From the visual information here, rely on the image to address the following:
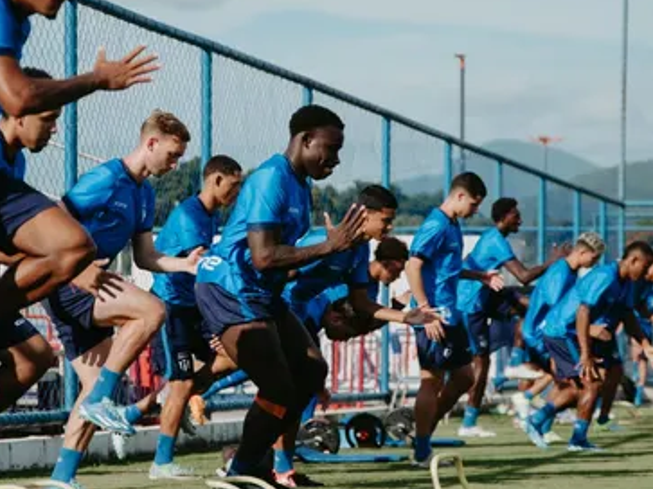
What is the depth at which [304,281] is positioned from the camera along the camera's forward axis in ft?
35.4

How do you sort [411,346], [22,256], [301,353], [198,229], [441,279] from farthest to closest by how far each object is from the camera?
[411,346] > [441,279] > [198,229] > [301,353] > [22,256]

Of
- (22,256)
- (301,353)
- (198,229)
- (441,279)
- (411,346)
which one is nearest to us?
(22,256)

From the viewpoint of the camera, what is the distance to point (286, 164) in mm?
8082

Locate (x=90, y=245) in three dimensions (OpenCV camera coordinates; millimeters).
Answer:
(-864, 3, 6721)

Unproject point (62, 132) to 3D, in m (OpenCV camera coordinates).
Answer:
(-1.67, -0.71, 11.59)

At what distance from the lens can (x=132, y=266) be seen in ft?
50.2

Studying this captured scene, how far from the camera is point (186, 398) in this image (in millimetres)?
10937

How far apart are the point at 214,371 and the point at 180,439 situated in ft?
8.45

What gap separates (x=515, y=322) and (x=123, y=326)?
12.8 metres

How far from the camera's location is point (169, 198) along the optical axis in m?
12.9

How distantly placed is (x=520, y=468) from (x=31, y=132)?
5469 mm

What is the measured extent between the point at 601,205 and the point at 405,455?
14.2 meters

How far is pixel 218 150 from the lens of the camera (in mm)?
13759

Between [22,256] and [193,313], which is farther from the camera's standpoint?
[193,313]

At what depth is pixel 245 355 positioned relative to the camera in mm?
8078

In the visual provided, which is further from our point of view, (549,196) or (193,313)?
(549,196)

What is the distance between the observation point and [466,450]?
14.4m

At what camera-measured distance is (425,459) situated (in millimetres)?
12214

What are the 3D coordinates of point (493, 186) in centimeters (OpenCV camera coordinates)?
(208, -73, 2272)

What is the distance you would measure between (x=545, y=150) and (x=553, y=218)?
122 feet

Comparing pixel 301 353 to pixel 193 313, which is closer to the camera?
pixel 301 353

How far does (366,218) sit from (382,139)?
32.3ft
